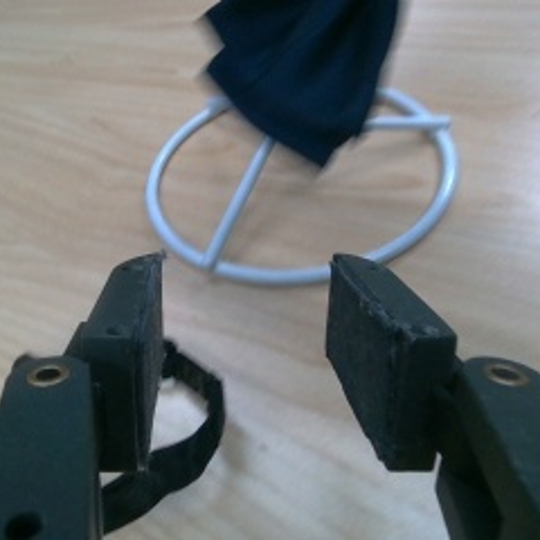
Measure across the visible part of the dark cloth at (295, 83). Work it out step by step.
Actual size ≈ 4.5 cm
Endpoints: (214, 83), (376, 83)
Size in the image = 376 - 214 = 162 px
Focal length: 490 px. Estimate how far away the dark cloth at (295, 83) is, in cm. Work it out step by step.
Distance from the camera = focal length * actual size / size in the image = 490 * 4.5 / 162 = 13.6 cm
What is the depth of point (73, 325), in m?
0.194
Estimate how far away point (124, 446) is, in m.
0.075
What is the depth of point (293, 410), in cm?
15.3
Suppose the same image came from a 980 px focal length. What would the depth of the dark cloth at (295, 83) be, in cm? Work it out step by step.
Distance from the camera = focal length * actual size / size in the image = 980 * 4.5 / 162 = 27.2 cm
